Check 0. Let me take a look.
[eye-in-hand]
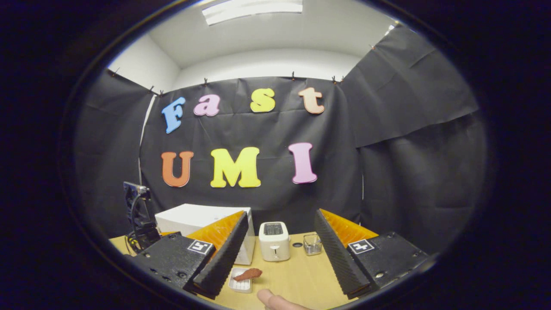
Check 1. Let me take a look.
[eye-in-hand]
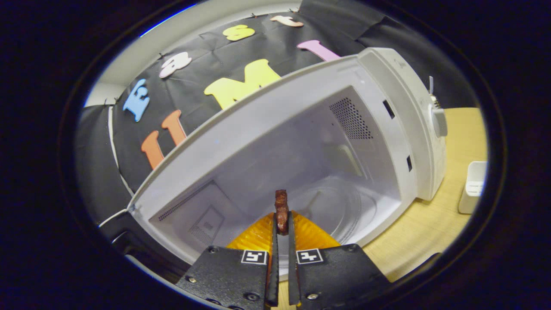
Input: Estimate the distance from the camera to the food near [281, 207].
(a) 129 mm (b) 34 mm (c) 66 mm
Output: a
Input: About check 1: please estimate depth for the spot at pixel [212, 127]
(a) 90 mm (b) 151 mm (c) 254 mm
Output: a
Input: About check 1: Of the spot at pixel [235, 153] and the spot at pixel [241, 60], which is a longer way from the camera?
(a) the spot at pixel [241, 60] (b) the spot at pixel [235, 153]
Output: a
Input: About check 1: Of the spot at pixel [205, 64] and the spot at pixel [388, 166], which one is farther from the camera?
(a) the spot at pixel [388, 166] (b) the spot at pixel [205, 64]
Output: b
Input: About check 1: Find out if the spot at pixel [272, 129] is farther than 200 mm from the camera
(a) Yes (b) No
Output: b
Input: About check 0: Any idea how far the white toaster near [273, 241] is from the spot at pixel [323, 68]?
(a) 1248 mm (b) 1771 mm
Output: b
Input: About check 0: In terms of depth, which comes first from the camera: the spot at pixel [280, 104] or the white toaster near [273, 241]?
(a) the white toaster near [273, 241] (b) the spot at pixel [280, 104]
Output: a
